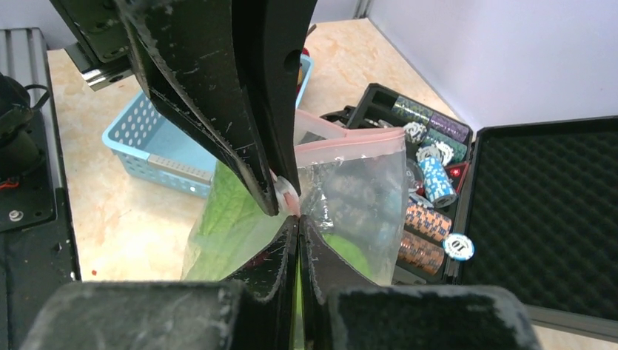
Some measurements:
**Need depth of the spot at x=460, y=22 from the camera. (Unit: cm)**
about 65.4 centimeters

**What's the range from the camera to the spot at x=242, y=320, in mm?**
about 37 millimeters

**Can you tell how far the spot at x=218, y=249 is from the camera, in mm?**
about 194 millimeters

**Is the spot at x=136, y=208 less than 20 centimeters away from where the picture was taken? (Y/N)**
N

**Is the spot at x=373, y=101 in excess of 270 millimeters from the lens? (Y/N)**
Y

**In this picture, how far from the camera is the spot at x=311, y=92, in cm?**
about 63.0 centimeters

